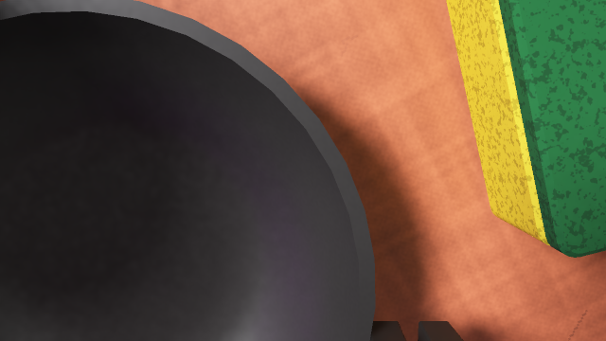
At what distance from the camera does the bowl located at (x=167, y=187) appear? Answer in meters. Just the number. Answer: 0.113
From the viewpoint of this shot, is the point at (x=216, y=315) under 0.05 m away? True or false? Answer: False
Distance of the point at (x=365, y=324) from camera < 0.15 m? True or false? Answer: True
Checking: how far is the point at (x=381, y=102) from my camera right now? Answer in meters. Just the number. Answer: 0.116
